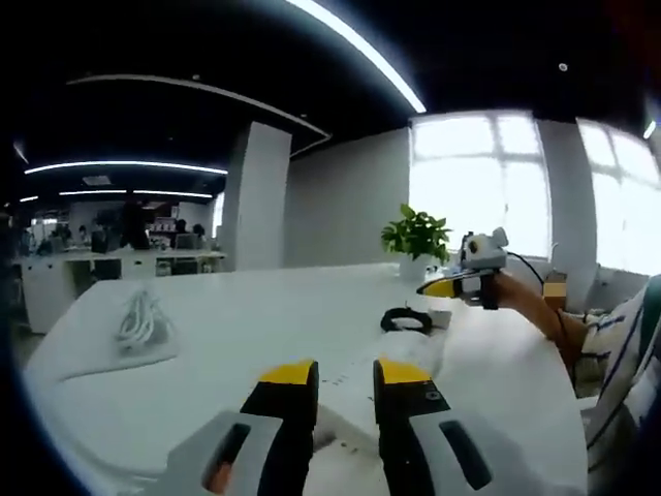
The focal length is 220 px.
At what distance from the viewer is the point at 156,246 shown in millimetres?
2641

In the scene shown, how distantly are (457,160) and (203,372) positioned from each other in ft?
8.98

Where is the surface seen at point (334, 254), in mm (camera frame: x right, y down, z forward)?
(-107, -102, 3239)

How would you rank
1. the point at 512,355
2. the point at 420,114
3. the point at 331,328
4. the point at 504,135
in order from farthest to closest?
1. the point at 420,114
2. the point at 504,135
3. the point at 331,328
4. the point at 512,355

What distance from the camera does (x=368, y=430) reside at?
5.87 inches

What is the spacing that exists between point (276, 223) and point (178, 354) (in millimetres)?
2788

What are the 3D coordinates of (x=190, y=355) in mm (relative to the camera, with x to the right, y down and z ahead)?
(-208, 130, 228)

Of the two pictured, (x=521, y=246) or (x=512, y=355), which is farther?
(x=521, y=246)

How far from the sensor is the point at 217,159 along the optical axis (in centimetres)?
352.3

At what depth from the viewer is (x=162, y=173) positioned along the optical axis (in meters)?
3.42

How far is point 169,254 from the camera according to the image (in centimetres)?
186.3

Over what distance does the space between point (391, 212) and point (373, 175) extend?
23.63 inches

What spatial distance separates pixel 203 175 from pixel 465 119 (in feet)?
17.20

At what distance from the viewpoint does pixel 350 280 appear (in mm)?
957

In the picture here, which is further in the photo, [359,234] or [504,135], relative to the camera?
[359,234]

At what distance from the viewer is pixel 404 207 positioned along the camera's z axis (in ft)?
3.64

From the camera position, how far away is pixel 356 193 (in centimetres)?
294.8

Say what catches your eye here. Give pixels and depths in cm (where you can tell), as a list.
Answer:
- white desk (238,320): 38.9 cm
- potted plant (416,234): 99.7 cm
- sheet (140,322)
- white power strip (418,354)
